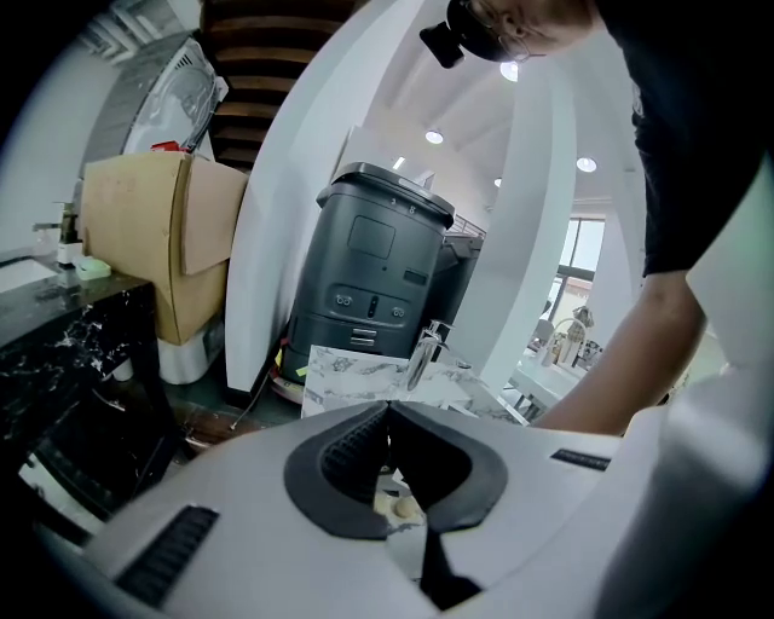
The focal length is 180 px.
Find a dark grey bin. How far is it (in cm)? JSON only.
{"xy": [376, 272], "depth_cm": 67.0}
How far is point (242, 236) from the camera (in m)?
0.436
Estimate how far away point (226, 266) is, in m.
0.452
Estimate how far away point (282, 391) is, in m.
0.701
